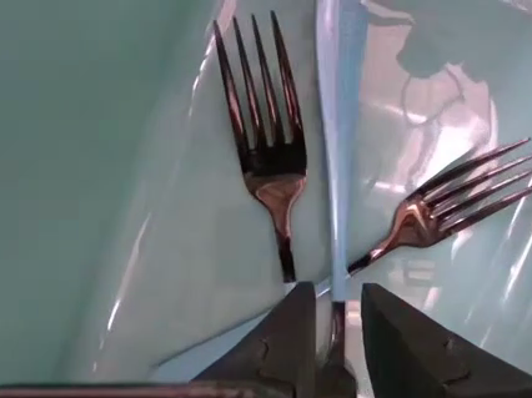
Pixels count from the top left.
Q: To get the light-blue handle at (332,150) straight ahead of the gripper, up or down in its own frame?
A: up
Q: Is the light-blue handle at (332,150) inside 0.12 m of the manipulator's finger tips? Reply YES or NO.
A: YES
